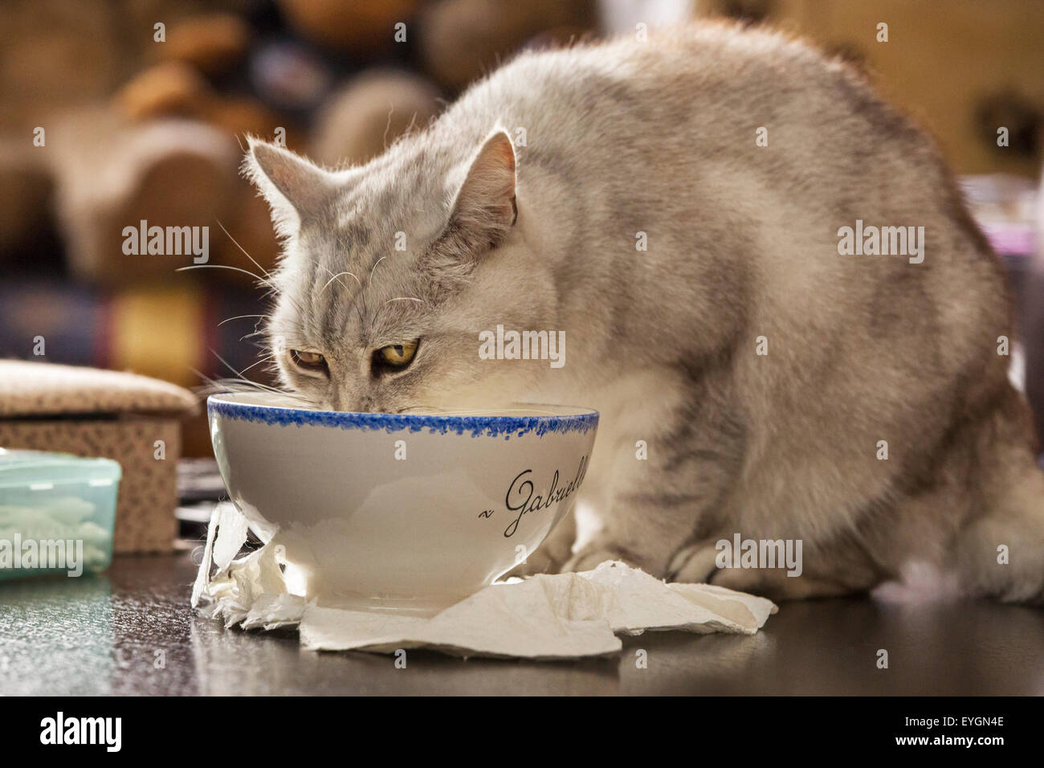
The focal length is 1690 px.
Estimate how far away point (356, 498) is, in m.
0.60
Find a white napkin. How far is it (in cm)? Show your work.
Pixel: (472, 618)
Edge pixels: (192, 597), (764, 622)
Apparent size = √((764 - 192)² + (622 - 597)²) = 573 px
Real size ≈ 20.8 cm
Distance from the camera = focal length × real size / apparent size = 1690 × 20.8 / 573 = 61.3 cm
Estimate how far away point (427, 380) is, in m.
0.78
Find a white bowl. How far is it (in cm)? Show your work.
Pixel: (401, 493)
Edge pixels: (226, 484), (573, 496)
Apparent size = √((573 - 226)² + (496 - 484)²) = 347 px
Real size ≈ 12.5 cm
Distance from the camera = focal length × real size / apparent size = 1690 × 12.5 / 347 = 60.9 cm
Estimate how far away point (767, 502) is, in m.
0.88
